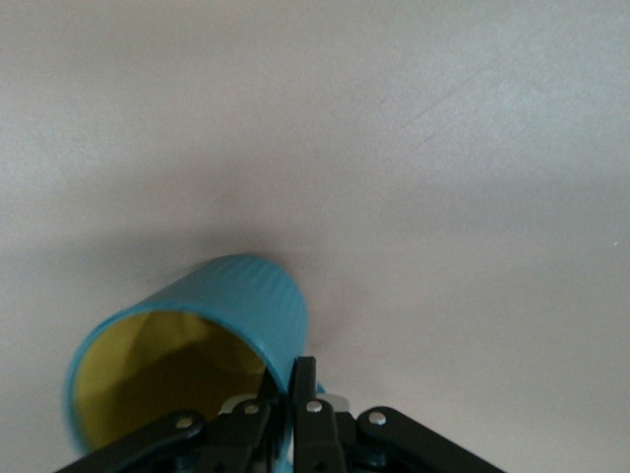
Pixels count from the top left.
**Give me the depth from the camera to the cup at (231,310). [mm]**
approximately 140 mm

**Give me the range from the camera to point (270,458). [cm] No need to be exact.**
approximately 12 cm

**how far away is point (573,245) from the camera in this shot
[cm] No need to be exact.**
approximately 22 cm

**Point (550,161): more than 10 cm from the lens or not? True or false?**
true

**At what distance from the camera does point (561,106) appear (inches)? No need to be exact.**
approximately 8 in

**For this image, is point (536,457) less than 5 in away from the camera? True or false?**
false

